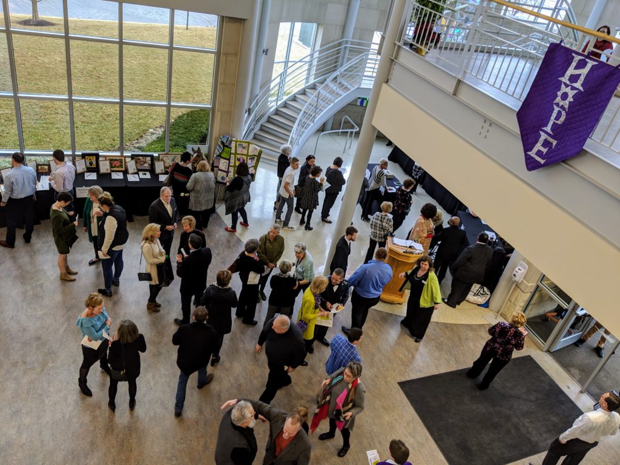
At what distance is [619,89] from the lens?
5.54 m

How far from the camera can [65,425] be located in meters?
5.27

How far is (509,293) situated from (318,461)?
15.6ft

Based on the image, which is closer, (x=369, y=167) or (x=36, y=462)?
(x=36, y=462)

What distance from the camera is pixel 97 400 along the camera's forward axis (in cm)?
559

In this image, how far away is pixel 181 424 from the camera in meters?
5.51

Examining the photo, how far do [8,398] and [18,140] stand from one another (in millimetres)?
5104

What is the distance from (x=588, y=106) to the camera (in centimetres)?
369

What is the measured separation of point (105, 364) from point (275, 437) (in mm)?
2430

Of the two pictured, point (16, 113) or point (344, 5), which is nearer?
point (16, 113)

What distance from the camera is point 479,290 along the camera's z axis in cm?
871

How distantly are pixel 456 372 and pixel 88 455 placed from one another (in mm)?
4968

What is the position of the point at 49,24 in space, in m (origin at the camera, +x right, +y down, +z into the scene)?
(-4.31, -3.44, 7.96)

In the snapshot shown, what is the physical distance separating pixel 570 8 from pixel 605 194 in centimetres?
566

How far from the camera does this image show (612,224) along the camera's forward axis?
3.63 meters

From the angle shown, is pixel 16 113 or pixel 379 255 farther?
pixel 16 113

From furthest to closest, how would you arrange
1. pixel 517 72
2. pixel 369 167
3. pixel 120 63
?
pixel 369 167, pixel 120 63, pixel 517 72

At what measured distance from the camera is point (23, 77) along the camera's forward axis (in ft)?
26.7

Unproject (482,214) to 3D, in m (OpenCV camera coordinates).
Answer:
(1.76, -0.18, 4.92)

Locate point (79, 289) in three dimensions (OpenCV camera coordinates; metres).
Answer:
(-3.44, 0.85, 7.17)

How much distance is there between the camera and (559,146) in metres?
3.89

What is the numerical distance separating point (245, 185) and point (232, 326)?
2839 millimetres

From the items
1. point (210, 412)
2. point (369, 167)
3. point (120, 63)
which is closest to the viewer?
point (210, 412)
